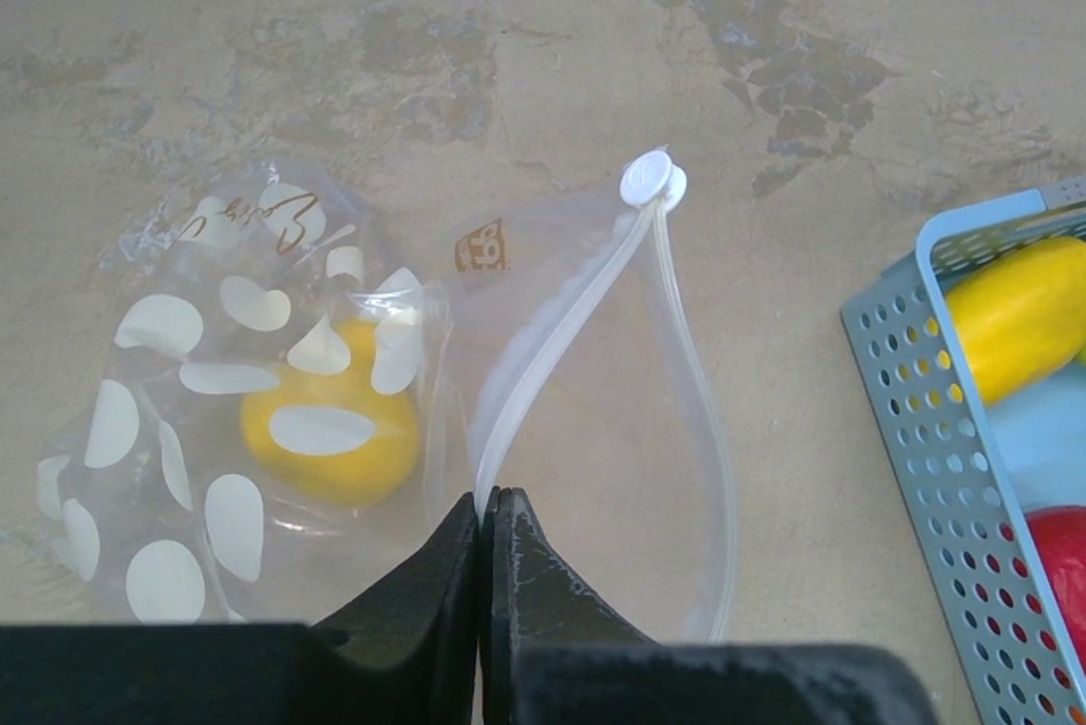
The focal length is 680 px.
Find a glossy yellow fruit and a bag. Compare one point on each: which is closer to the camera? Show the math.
Glossy yellow fruit: at (1028, 302), depth ≈ 30.9 cm
Bag: at (574, 381), depth ≈ 34.5 cm
Compare the depths: 30.9 < 34.5
Closer to the camera: glossy yellow fruit
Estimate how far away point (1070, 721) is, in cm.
26.6
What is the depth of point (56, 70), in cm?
35.3
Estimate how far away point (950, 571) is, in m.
0.321
